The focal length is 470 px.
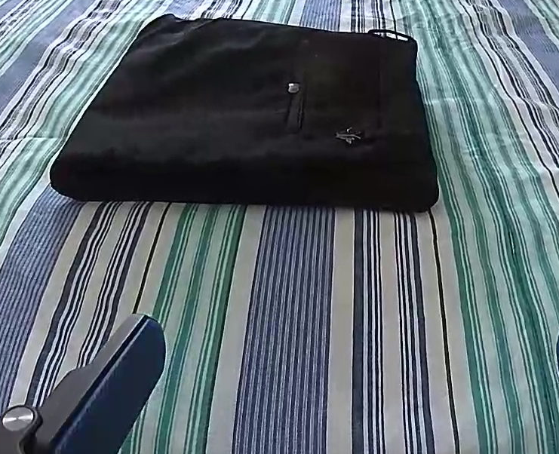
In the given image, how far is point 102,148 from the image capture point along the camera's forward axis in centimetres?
35.2

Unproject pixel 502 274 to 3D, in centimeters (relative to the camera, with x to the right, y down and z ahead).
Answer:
(16.1, 3.8, 30.9)

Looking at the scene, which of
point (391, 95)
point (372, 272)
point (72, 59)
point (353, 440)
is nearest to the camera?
point (353, 440)

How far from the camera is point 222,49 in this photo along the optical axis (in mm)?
425

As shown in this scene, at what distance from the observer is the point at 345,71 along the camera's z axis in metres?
0.39

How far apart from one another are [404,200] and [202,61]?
23.2 cm

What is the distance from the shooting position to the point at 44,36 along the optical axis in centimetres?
59.5

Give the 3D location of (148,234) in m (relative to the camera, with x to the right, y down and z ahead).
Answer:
(-0.100, 0.007, 0.343)

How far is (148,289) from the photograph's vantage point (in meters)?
0.31

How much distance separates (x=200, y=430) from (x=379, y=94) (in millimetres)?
295

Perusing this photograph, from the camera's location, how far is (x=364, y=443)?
9.55 inches

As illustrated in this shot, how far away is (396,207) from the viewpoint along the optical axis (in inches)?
13.62

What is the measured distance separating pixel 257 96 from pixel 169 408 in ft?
0.85

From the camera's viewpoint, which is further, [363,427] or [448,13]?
[448,13]

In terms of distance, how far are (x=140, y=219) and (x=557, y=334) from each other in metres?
0.32

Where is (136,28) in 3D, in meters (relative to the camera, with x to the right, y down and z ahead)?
(-0.205, -0.265, 0.577)

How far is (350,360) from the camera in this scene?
10.89 inches

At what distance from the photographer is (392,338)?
28.3 cm

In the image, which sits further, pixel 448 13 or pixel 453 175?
pixel 448 13

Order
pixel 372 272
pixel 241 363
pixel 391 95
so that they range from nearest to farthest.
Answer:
pixel 241 363 → pixel 372 272 → pixel 391 95

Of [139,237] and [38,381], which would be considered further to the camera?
[139,237]

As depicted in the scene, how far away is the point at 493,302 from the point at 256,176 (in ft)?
0.64

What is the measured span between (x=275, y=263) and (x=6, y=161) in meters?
0.32
